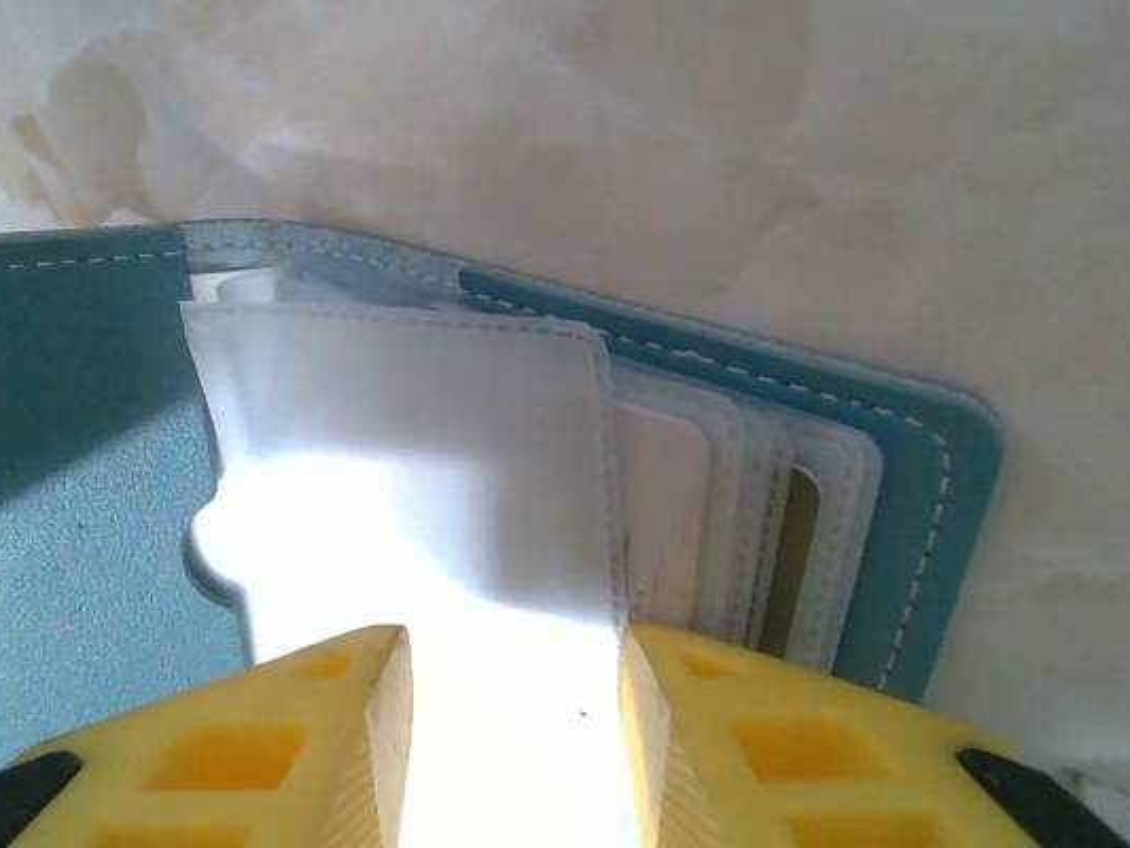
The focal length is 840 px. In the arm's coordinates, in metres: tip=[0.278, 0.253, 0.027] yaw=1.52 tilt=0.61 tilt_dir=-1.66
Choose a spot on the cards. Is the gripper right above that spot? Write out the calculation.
Cards: at (668, 509)
Where the gripper would land: (549, 632)
Offset right in the image ≈ 0.013 m
Offset up in the image ≈ 0.023 m
Image right, in the arm's axes = (cos(yaw), sin(yaw)) = (cos(1.52), sin(1.52)) = (0.051, 0.999)
Image up, in the arm's axes = (-sin(yaw), cos(yaw)) = (-0.999, 0.051)
Move = offset right · image right + offset up · image up = 0.013 · (0.051, 0.999) + 0.023 · (-0.999, 0.051) = (-0.022, 0.014) m
Target = tip + move = (0.278, 0.253) + (-0.022, 0.014) = (0.256, 0.267) m
Length of the move = √((-0.022)² + 0.014²) = 0.026 m
Lined up (within 0.02 m)? 0.026 ≥ 0.02, so no
